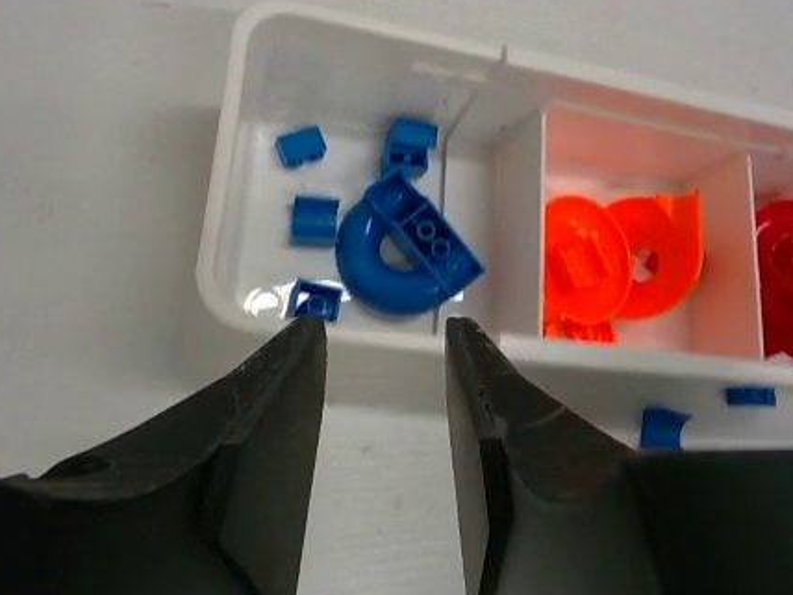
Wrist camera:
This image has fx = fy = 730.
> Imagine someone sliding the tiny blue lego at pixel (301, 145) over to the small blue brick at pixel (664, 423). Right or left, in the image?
right
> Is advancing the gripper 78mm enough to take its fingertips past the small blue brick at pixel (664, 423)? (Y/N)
Y
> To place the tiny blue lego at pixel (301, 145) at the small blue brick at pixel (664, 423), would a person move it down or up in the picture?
down
